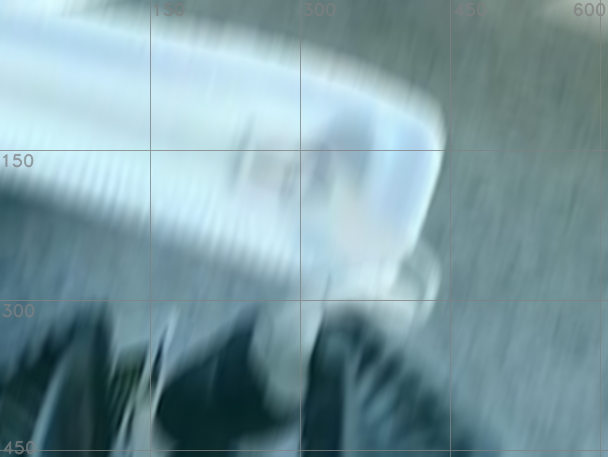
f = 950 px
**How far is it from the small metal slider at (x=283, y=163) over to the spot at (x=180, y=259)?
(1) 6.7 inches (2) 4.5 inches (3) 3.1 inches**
1

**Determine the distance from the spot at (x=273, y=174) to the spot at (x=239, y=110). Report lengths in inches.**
0.4 inches

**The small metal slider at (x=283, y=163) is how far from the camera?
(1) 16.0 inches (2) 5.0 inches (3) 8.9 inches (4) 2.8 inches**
2

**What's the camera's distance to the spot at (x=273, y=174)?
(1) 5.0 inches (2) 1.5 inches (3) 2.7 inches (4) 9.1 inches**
1

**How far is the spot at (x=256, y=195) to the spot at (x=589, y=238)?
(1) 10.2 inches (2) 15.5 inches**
1

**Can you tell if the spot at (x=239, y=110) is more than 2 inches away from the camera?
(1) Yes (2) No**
1

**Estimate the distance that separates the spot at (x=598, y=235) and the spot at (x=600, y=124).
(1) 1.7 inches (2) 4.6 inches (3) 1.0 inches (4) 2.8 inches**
4

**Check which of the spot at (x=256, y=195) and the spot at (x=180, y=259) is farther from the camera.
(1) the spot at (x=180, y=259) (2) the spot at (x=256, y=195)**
1

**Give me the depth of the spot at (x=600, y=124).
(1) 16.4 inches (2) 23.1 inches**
1

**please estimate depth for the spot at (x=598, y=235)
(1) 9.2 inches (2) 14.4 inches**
2

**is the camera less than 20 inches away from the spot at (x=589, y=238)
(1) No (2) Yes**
2

